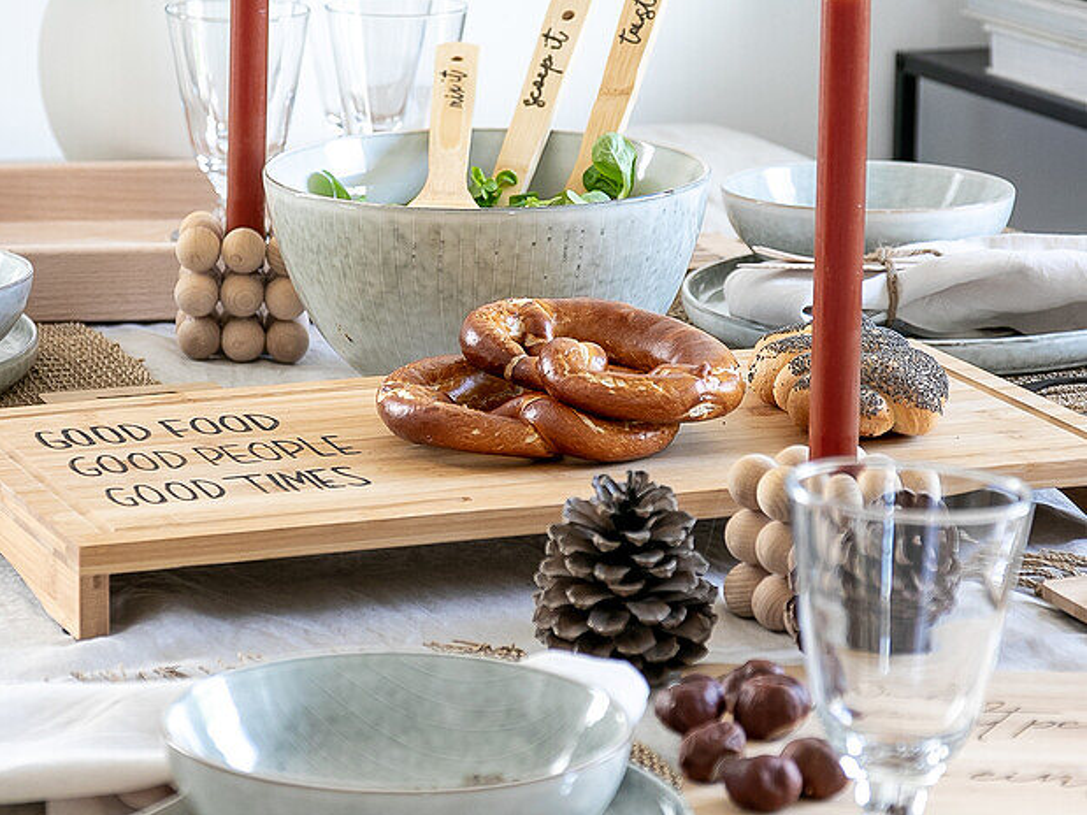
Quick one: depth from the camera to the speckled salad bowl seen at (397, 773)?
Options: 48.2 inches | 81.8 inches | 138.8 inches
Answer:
48.2 inches
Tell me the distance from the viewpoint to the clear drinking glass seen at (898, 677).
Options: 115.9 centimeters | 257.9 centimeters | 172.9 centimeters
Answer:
115.9 centimeters
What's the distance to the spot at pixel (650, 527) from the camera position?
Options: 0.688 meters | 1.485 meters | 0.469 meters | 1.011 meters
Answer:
1.485 meters
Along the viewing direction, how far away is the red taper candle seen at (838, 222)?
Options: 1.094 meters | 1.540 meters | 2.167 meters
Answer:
1.540 meters
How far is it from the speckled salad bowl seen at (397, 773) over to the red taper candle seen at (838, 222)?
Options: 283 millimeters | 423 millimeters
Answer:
423 millimeters
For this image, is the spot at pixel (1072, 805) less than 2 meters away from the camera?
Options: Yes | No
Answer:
Yes
